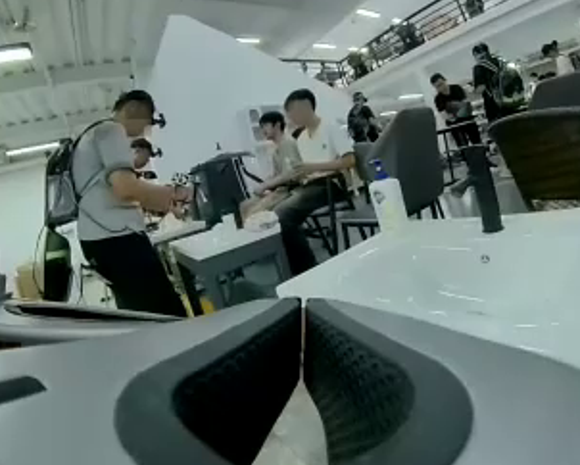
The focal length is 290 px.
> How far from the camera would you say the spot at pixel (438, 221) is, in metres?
0.67 m
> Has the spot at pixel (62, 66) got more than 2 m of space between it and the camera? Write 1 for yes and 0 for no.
1
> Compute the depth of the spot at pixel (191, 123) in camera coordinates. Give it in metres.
3.38 m
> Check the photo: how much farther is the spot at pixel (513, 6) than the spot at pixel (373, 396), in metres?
3.09 m
